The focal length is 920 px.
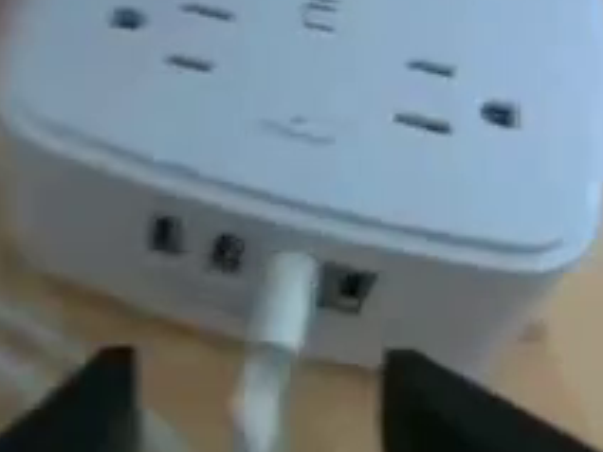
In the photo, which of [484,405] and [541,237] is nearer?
[484,405]

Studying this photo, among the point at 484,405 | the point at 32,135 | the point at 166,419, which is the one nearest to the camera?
the point at 484,405

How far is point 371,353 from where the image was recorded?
155 mm

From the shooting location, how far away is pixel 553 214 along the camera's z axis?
0.14 meters

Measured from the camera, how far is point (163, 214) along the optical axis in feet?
0.44

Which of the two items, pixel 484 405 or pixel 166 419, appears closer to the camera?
pixel 484 405

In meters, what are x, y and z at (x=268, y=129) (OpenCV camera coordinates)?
(-0.005, -0.014, 0.137)

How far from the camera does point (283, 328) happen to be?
0.14m

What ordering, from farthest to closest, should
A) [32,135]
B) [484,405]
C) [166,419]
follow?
[166,419], [32,135], [484,405]

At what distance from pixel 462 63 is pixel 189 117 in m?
0.05

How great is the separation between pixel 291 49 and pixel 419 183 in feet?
0.10

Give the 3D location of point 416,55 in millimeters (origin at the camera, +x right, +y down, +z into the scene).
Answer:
(18, -27, 151)

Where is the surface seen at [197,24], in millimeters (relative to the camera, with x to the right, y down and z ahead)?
(-17, -32, 147)

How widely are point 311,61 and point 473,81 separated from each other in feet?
0.09

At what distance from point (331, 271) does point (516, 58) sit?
0.159 ft

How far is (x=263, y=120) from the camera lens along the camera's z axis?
13.8cm

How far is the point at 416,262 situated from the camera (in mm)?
133

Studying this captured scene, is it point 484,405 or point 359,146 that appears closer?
point 484,405

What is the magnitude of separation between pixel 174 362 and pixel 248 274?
29 mm

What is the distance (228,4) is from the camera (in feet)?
0.49

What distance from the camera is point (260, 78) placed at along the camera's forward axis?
0.14 m

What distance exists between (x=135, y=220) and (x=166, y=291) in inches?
0.70

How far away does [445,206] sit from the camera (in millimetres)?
135
